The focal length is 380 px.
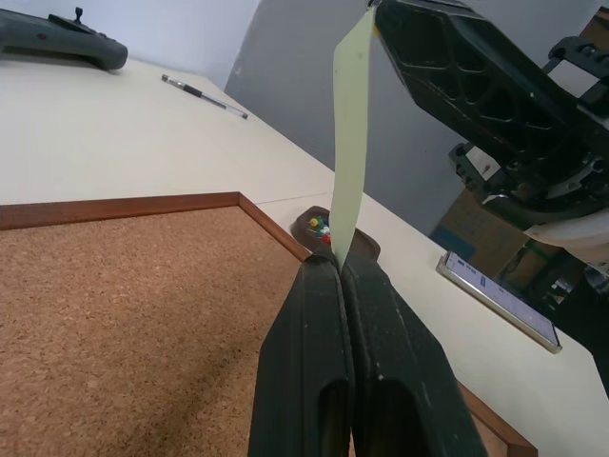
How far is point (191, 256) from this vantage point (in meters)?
0.236

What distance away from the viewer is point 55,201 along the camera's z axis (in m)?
0.225

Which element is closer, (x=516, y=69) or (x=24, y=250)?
(x=516, y=69)

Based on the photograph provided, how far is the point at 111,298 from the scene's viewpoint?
17.8 cm

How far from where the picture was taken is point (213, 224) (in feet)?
0.931

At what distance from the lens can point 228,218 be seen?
11.94 inches

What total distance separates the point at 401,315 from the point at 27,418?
0.130 meters

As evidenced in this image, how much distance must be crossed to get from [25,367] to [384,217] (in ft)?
1.628

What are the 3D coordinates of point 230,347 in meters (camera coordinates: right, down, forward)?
(-0.038, 0.060, 0.188)

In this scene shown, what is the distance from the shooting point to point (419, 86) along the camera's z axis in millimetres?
105

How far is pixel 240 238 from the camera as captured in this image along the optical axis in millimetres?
285

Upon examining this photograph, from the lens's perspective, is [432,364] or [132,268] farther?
[132,268]

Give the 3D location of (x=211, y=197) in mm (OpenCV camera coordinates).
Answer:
(-80, -27, 315)

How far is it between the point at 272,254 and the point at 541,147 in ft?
0.672

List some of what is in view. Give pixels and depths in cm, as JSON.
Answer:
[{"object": "brown tray", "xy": [366, 245], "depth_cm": 41.1}]

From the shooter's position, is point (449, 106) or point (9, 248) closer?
point (449, 106)

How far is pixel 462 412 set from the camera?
0.182 feet

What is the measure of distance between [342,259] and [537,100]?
72 mm
